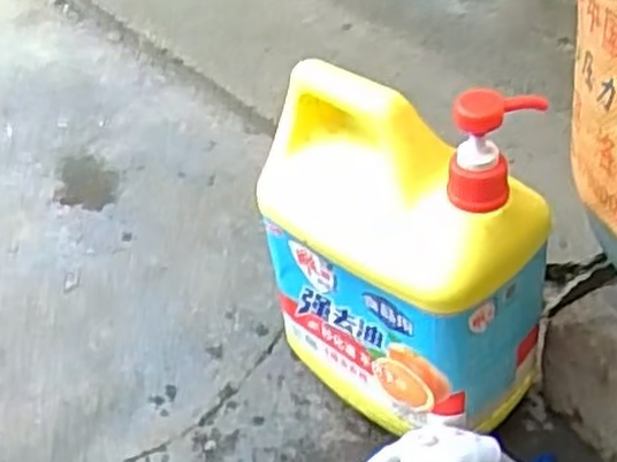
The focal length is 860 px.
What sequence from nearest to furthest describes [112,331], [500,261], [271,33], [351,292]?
1. [500,261]
2. [351,292]
3. [112,331]
4. [271,33]

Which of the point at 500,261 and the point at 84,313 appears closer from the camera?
the point at 500,261

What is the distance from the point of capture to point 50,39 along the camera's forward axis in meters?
1.29

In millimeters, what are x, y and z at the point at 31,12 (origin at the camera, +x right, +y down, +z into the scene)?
(-454, -359, 1405)

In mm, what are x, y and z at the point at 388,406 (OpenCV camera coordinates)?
(61, 134, 660)

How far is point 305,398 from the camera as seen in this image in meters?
0.74

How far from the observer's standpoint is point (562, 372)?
0.66 meters

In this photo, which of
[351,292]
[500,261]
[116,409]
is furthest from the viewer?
[116,409]

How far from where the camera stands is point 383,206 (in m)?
0.57

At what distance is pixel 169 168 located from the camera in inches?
40.51

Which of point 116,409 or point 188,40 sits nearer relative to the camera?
point 116,409

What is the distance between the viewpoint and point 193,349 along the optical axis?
0.80 meters

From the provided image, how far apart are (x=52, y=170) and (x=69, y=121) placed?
121 millimetres

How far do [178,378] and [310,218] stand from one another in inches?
10.42

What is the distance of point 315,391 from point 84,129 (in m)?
0.55

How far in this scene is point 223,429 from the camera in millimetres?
734

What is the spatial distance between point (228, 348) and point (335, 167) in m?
0.26

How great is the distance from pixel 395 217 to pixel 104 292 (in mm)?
426

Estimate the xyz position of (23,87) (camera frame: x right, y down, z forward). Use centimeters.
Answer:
(-40.4, -20.3, 121.5)

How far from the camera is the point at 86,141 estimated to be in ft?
3.59

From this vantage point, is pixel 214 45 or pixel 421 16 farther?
pixel 214 45

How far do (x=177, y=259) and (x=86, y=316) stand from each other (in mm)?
111

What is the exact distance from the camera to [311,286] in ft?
2.15
